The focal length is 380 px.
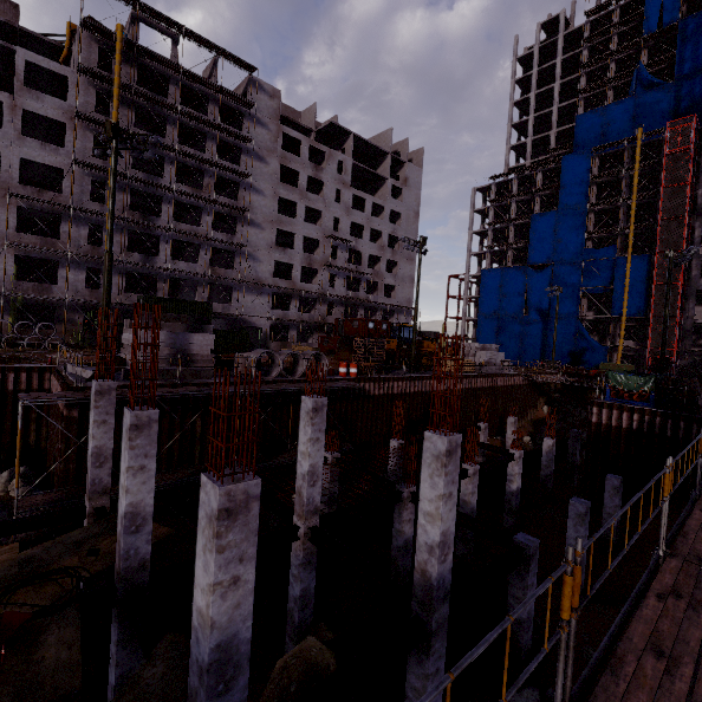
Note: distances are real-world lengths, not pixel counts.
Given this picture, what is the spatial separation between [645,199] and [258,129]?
53855mm

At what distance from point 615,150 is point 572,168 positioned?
5494 millimetres

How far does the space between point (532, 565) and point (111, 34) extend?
4962 centimetres

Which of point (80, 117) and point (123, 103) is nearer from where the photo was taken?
point (80, 117)

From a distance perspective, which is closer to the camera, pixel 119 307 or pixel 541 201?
pixel 119 307

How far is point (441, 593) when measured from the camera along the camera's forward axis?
8.50 m

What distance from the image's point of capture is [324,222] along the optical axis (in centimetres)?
5213

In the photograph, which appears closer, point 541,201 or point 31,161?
point 31,161

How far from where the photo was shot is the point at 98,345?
12589 mm

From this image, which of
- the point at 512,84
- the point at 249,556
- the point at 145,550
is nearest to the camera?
the point at 249,556

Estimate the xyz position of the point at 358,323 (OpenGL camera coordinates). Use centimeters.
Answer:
(108, 361, -4843)

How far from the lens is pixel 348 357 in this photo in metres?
34.8

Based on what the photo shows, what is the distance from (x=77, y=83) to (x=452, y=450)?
44608 millimetres

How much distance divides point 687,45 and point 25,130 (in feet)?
257

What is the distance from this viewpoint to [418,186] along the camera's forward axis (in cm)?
6444

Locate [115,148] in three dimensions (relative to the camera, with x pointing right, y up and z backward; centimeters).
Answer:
(-1025, 886, -1658)

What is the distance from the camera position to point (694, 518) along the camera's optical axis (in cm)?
677

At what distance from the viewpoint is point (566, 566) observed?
111 inches

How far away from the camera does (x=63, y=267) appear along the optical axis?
34.1 m

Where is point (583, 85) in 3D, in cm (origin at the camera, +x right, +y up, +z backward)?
(3719, 4242, -5871)

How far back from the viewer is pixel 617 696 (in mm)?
3187

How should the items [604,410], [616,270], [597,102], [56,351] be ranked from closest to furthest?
1. [604,410]
2. [56,351]
3. [616,270]
4. [597,102]

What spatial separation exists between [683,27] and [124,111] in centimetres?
6959
